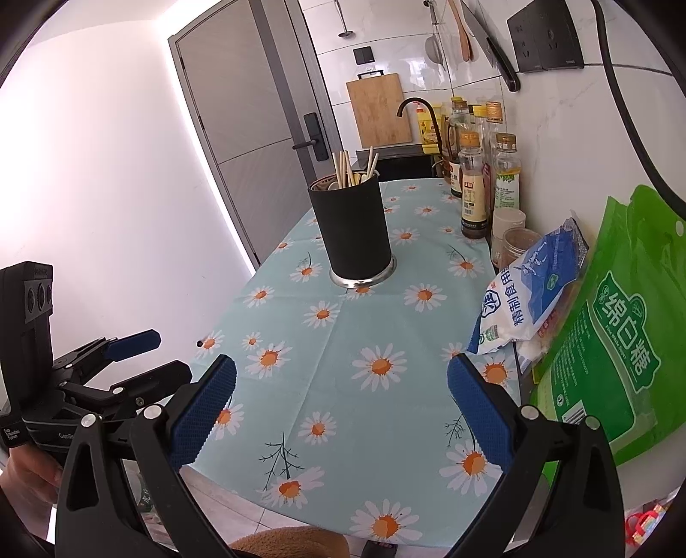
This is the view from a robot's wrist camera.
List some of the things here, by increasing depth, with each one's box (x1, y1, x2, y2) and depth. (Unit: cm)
blue white salt bag: [468, 218, 587, 354], 25.1 cm
glass jar: [498, 228, 542, 271], 28.9 cm
glass sauce bottle: [494, 133, 521, 209], 31.4 cm
glass sauce bottle: [482, 101, 506, 210], 33.3 cm
black utensil holder: [308, 173, 392, 282], 37.1 cm
glass sauce bottle: [473, 105, 493, 222], 37.4 cm
glass sauce bottle: [460, 131, 488, 239], 43.5 cm
glass sauce bottle: [447, 97, 471, 197], 51.0 cm
wooden cutting board: [346, 73, 412, 148], 102.8 cm

